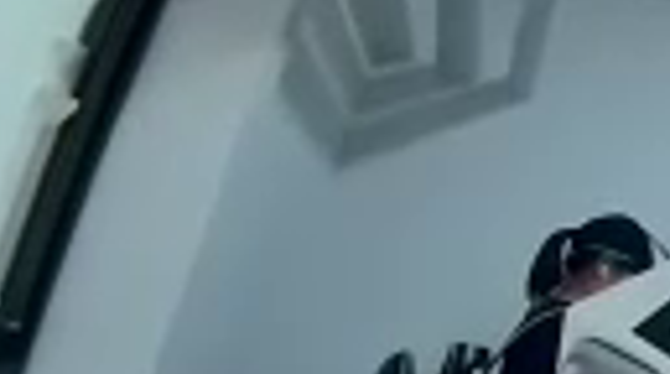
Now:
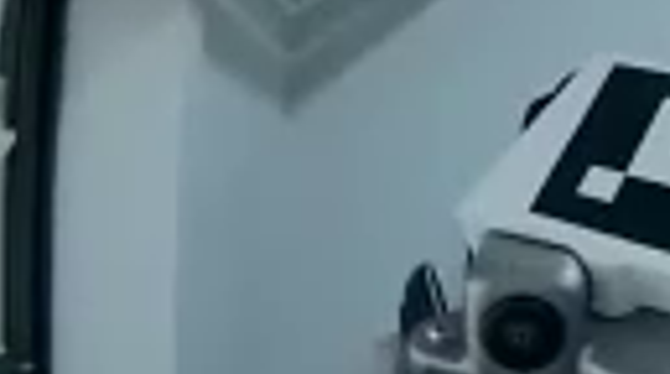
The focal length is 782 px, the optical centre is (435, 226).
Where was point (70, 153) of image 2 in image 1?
[123, 139]
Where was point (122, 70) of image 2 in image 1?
[196, 78]
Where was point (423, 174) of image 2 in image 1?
[446, 269]
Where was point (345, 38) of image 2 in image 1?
[411, 116]
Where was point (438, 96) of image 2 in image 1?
[482, 196]
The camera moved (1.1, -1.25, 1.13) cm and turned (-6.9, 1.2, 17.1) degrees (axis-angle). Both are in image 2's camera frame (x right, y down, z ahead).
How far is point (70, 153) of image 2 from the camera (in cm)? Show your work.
In image 1: (123, 139)
Lens distortion: too large to triangulate
Depth ≈ 142.9 cm
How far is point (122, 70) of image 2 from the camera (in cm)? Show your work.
In image 1: (196, 78)
Lens distortion: too large to triangulate
Depth ≈ 143.7 cm
